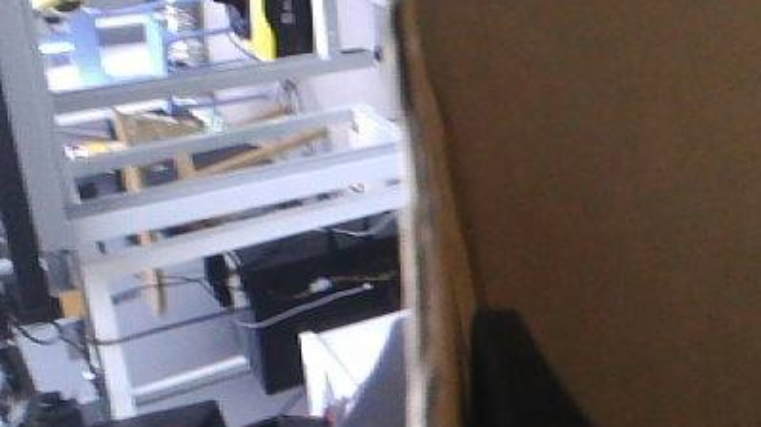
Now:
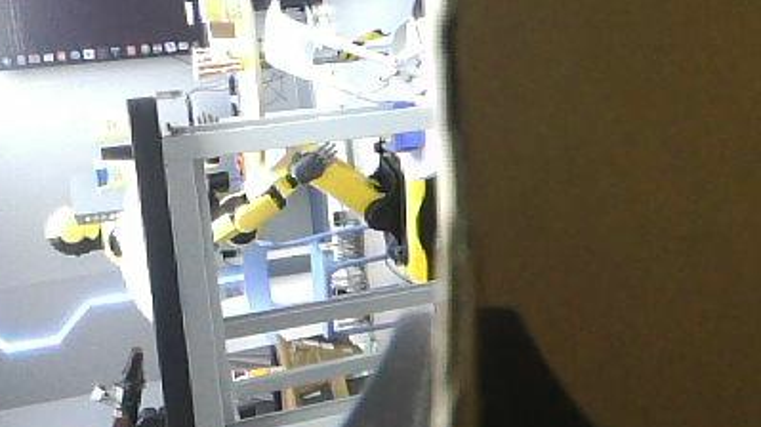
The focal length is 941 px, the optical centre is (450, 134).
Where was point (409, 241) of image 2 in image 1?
[253, 15]
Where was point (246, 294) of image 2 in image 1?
[76, 64]
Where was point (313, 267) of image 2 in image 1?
[148, 38]
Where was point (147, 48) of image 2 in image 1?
out of view
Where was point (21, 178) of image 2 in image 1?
out of view
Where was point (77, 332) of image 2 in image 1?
out of view
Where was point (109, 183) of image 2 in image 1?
out of view
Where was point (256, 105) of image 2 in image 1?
out of view
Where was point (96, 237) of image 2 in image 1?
out of view
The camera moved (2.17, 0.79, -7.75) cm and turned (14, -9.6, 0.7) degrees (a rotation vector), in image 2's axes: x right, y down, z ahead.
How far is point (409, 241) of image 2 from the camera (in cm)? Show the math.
In image 1: (253, 15)
Lens distortion: small
Corrected for the turn = (253, 15) rotated by (-14, 9.6, -0.7) degrees = (414, 248)
Shift in y = 248 - 241 = 7 px, too small to triangulate
Depth ~ 351.8 cm
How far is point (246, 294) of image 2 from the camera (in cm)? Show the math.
In image 1: (76, 64)
Lens distortion: small
Corrected for the turn = (76, 64) rotated by (-14, 9.6, -0.7) degrees = (247, 297)
Shift in y = 297 - 294 = 3 px, too small to triangulate
Depth ~ 507.6 cm
